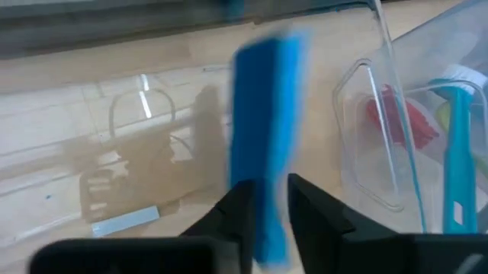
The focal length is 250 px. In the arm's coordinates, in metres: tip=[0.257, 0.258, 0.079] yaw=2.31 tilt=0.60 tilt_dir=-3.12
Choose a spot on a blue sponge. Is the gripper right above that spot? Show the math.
Blue sponge: at (263, 137)
Where the gripper would land: (215, 174)
Gap right in the picture ≈ -0.009 m (measured in the arm's xy plane; from this camera angle, the point appears right of the landing spot)
Gap up in the picture ≈ 0.019 m
Picture right, in the arm's axes = (cos(yaw), sin(yaw)) = (cos(2.31), sin(2.31)) = (-0.674, 0.739)
Picture up, in the arm's axes = (-sin(yaw), cos(yaw)) = (-0.739, -0.674)
Move = gap right × picture right + gap up × picture up = -0.009 × (-0.674, 0.739) + 0.019 × (-0.739, -0.674) = (-0.008, -0.019) m
Goal = tip + move = (0.257, 0.258) + (-0.008, -0.019) = (0.249, 0.239) m
Length of the move = √((-0.008)² + (-0.019)²) = 0.021 m
Lined up (within 0.02 m)? 0.021 ≥ 0.02, so no
